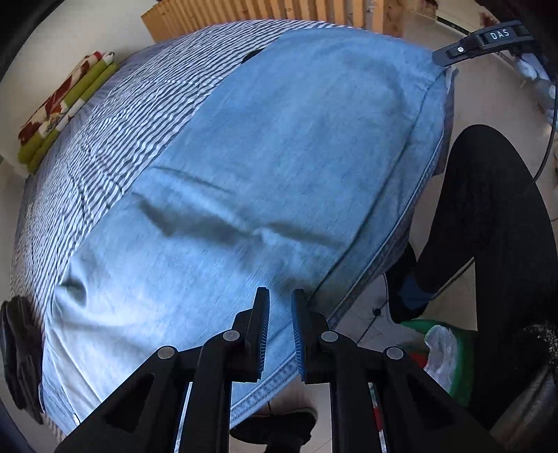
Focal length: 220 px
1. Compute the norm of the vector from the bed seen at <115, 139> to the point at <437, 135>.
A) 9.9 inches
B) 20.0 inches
B) 20.0 inches
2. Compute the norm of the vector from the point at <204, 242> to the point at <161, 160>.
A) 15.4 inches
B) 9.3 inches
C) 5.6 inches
C) 5.6 inches
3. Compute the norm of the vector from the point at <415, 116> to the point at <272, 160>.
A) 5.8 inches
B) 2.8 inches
A) 5.8 inches
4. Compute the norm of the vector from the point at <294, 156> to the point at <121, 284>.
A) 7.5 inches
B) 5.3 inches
A) 7.5 inches
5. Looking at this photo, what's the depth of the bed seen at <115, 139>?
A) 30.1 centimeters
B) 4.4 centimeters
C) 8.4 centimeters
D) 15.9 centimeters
A) 30.1 centimeters
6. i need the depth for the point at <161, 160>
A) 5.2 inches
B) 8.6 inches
B) 8.6 inches
